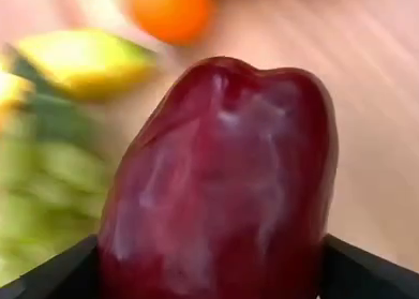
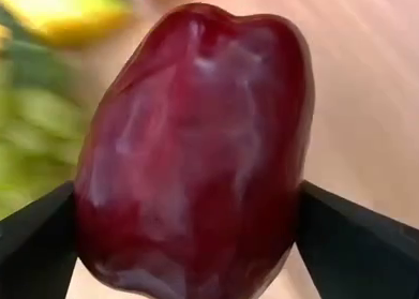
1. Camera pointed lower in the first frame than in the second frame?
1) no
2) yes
1
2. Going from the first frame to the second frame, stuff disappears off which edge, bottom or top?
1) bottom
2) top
2
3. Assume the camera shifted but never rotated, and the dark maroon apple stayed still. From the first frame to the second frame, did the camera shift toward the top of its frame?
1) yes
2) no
2
